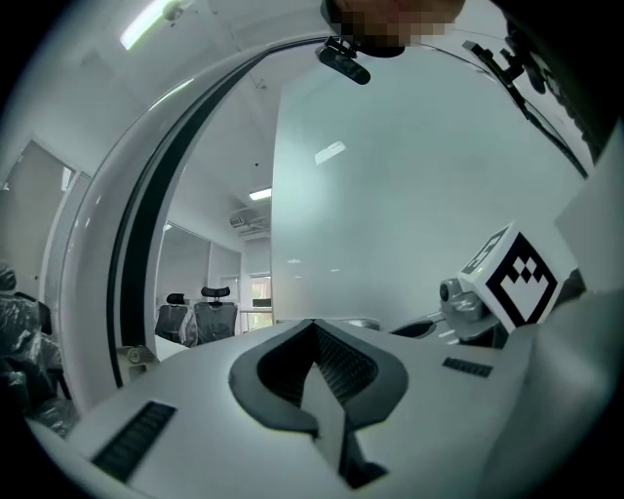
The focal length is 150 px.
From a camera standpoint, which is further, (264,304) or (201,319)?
(264,304)

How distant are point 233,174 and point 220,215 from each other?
118.7 centimetres

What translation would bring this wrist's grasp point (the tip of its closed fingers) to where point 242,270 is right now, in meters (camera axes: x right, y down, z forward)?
(-2.147, 0.610, 4.117)

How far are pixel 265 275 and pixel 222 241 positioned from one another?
162.1 centimetres

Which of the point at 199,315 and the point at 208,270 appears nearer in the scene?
the point at 199,315

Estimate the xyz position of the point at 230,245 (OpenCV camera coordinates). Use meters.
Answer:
(-2.346, -0.109, 3.910)

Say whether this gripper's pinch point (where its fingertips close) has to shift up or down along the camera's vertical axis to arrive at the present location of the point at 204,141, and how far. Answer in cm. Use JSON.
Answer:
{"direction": "up", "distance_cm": 209.6}

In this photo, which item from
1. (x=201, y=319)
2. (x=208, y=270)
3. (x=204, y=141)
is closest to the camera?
(x=201, y=319)

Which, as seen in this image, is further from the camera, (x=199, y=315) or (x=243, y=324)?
(x=243, y=324)

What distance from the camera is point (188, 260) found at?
251.8 cm

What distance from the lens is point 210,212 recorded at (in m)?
3.190

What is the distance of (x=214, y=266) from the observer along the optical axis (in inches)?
125.26

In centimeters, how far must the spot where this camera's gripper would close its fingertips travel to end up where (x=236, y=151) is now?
346.6

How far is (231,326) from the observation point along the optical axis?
1.497 m

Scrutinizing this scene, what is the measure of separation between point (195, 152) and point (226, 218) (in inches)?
77.25

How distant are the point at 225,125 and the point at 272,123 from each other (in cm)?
85.5

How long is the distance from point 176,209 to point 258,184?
199.0 centimetres

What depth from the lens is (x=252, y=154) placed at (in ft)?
8.548

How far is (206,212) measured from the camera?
305.4 cm

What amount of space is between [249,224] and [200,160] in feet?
7.218

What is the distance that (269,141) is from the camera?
223.9cm

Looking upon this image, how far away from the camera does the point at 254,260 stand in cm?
450.3

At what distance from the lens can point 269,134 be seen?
2089 millimetres

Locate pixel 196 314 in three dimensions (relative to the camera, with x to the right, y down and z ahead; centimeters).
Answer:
(-134.2, 76.2, 136.2)

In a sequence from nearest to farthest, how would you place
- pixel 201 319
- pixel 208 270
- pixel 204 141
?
pixel 201 319 → pixel 204 141 → pixel 208 270

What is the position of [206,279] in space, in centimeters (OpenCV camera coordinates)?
(-240.0, 69.0, 287.7)
